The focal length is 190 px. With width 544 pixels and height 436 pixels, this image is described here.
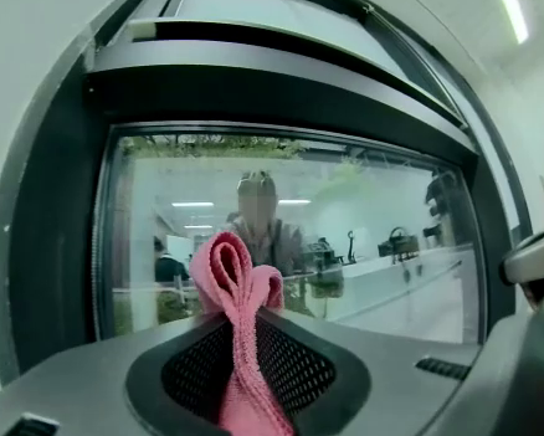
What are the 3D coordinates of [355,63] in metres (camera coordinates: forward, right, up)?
(0.247, 0.144, 0.246)

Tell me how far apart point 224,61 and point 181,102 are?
2.79 inches

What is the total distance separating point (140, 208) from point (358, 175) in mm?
377

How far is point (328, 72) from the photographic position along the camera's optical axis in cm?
21.1

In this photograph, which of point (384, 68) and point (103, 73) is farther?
point (384, 68)

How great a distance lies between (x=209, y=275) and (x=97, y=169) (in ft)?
0.651

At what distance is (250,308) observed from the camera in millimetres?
96

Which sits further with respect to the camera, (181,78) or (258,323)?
(181,78)

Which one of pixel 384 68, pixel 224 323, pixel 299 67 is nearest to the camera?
pixel 224 323

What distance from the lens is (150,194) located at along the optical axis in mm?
218

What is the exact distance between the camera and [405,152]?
0.376m

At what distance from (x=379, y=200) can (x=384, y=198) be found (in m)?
0.019

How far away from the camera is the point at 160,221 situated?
0.218 meters

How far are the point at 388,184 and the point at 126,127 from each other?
48.8cm

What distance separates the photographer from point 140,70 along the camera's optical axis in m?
0.131

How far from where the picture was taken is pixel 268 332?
8.6 cm

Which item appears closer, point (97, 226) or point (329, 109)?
point (97, 226)

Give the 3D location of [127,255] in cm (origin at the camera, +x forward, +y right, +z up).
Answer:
(19.1, -18.1, -4.8)

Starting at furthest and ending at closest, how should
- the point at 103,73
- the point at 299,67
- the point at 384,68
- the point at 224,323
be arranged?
the point at 384,68, the point at 299,67, the point at 103,73, the point at 224,323

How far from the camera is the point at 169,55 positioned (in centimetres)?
14.0

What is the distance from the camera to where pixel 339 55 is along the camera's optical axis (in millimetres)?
232

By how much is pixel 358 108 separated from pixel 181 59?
0.790 feet

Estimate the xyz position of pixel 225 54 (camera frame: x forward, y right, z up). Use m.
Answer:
(0.163, -0.044, 0.182)
